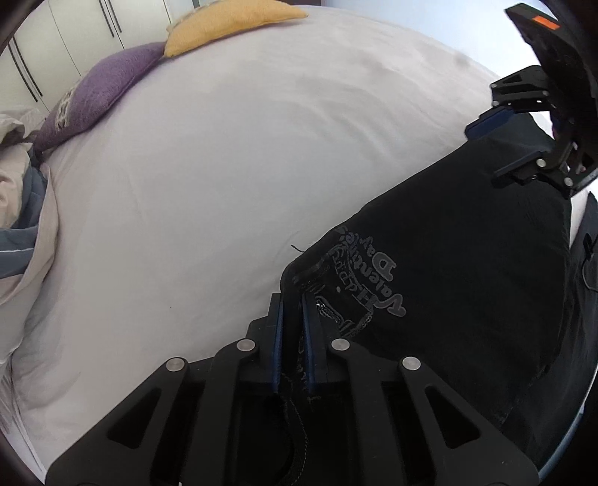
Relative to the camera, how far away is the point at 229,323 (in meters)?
0.167

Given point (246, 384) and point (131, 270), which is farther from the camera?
point (131, 270)

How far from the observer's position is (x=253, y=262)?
0.180 metres

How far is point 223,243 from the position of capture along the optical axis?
18.5cm

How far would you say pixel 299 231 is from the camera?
0.188 metres

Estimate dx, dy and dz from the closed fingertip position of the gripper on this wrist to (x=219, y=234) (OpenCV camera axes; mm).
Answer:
(-63, -42, 57)

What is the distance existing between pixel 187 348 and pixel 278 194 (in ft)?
0.500

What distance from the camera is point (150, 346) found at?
160mm

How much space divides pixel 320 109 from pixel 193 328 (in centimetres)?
25.3

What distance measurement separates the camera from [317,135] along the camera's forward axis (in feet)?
0.713

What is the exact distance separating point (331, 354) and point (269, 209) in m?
0.142

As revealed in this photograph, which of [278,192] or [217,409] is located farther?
[278,192]

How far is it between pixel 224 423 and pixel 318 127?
0.810 ft

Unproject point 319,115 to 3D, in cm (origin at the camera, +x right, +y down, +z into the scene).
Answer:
(2.8, -14.1, 22.4)

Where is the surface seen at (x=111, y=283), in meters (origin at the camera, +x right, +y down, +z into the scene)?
(-0.184, 0.040, 0.176)

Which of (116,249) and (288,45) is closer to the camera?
(116,249)

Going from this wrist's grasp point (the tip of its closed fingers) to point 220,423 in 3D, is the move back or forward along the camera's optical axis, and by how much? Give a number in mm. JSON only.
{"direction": "back", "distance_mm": 88}

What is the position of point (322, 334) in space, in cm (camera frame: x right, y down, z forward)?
(1.1, 3.6, 8.6)

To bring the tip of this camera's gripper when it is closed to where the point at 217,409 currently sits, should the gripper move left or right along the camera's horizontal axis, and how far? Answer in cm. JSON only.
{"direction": "left", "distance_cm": 2.0}

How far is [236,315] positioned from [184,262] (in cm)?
6.4

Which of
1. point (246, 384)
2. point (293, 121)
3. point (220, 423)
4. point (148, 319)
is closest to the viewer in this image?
point (220, 423)

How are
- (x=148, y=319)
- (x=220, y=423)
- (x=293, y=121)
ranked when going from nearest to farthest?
1. (x=220, y=423)
2. (x=148, y=319)
3. (x=293, y=121)

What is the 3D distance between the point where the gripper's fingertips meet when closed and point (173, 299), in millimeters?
111

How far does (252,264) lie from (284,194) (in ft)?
0.218

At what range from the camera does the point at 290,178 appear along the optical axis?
7.97 inches

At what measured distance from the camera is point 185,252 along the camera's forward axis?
0.184 m

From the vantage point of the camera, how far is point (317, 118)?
0.223 metres
